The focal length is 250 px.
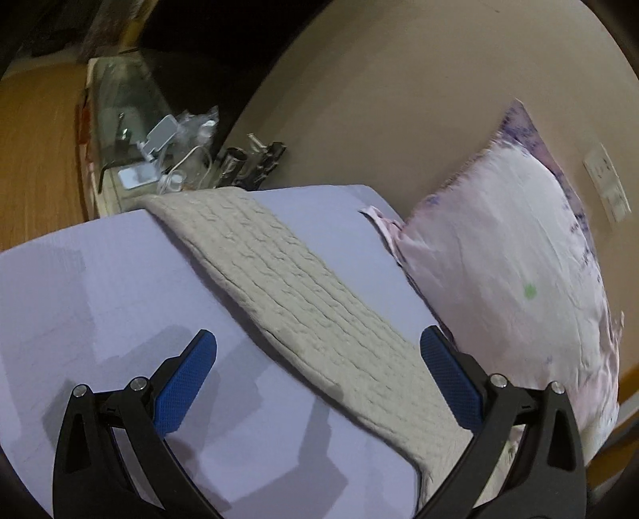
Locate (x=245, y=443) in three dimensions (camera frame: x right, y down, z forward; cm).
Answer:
(-3.7, 9.1, 9.8)

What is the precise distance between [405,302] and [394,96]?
0.42 meters

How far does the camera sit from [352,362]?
0.552ft

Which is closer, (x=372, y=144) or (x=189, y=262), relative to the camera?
(x=189, y=262)

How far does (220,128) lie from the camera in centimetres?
48.7

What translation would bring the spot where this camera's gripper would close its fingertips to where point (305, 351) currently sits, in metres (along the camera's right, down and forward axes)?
(-0.007, 0.018, 0.014)

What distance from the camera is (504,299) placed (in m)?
0.26

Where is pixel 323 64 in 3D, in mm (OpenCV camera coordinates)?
(16, -501, 466)

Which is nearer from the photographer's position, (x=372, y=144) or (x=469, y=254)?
(x=469, y=254)

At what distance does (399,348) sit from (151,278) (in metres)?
0.22

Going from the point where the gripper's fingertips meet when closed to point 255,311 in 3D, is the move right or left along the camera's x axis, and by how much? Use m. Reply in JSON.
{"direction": "left", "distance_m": 0.035}

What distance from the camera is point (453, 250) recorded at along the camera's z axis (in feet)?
0.97

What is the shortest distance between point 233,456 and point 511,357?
0.37 m

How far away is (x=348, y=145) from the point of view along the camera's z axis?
50.3cm

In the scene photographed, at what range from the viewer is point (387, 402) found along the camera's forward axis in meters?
0.17

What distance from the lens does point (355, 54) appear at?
1.362 feet

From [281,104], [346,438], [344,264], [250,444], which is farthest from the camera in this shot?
[281,104]

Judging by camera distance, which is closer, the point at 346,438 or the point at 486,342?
the point at 346,438

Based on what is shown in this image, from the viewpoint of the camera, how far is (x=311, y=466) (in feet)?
0.36

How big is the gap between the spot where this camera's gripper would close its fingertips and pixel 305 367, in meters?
0.03

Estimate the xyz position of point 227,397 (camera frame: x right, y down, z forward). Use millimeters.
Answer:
(-46, 69, 109)

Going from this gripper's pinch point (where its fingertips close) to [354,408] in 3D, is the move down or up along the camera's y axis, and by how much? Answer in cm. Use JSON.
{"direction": "down", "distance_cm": 6.0}

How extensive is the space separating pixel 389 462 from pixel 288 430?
9.8 centimetres

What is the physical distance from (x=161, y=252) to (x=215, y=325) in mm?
56

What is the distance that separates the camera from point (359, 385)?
15.9 cm

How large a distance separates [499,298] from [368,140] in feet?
1.31

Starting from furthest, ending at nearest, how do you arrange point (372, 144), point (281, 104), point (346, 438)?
point (281, 104) → point (372, 144) → point (346, 438)
